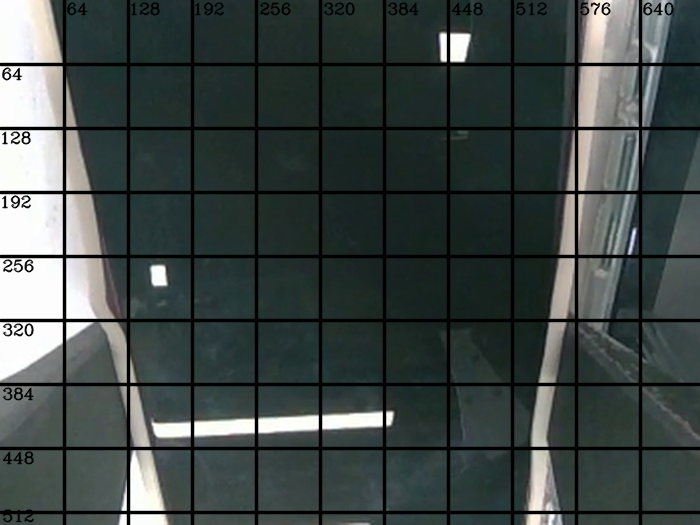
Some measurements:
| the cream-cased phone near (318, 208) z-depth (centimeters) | 11.5 |
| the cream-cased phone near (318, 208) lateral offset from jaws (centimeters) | left: 0.3 |
